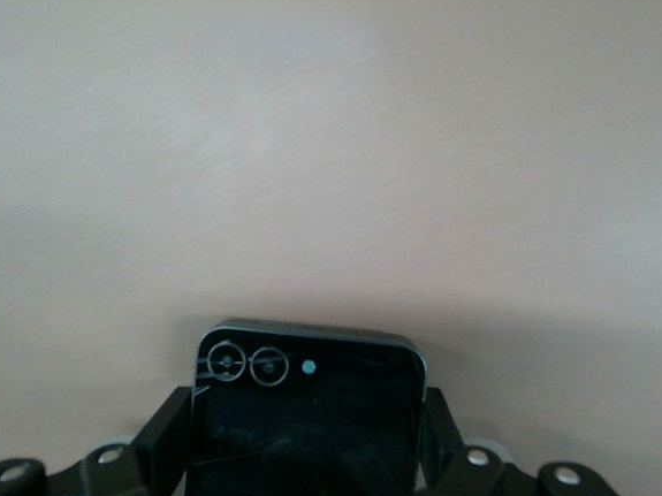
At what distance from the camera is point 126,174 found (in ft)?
0.519

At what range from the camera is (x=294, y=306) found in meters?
0.158

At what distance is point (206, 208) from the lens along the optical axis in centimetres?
15.8

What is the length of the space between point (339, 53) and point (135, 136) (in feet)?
0.256

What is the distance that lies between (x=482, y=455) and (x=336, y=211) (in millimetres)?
88

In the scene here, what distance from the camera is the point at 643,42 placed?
156 millimetres

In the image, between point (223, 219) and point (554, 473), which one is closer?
point (554, 473)

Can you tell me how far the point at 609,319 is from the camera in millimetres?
157

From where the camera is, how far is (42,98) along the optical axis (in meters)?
0.158

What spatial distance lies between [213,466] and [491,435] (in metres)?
0.096

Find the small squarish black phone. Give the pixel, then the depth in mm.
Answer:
(304, 420), 141 mm

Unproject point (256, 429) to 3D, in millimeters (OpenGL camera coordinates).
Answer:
(-24, -58, -142)

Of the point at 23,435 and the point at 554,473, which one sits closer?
the point at 554,473

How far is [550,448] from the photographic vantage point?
15.7 cm

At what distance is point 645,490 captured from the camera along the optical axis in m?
0.157

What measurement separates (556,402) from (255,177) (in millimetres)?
134

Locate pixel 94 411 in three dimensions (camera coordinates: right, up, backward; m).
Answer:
(-0.083, -0.058, -0.159)
